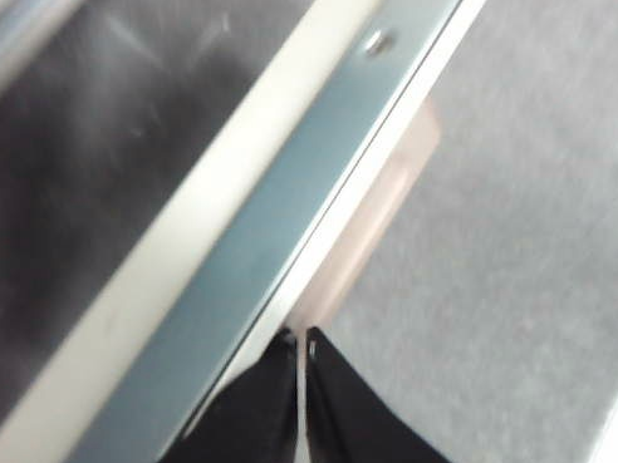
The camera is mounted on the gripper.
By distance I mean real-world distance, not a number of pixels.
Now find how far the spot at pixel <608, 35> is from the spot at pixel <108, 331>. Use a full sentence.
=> Measured point to point, the spot at pixel <108, 331> and the spot at pixel <608, 35> are 28.6 cm apart.
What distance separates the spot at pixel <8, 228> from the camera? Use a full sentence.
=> From where the picture was taken, the spot at pixel <8, 228> is about 22.8 cm away.
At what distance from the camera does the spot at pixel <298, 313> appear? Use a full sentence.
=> The image puts the spot at pixel <298, 313> at a depth of 13.6 cm.
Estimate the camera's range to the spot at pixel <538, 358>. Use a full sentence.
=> The spot at pixel <538, 358> has a depth from the camera of 25.4 cm.
